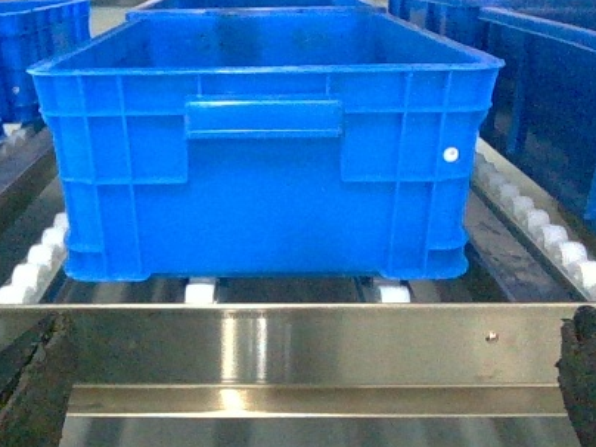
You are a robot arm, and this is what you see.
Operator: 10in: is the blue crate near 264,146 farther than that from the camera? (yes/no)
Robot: Yes
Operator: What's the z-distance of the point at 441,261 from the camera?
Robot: Around 17.9in
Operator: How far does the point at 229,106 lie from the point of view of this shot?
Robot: Around 14.8in
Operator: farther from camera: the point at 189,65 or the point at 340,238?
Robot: The point at 189,65
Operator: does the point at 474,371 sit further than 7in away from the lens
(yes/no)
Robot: Yes
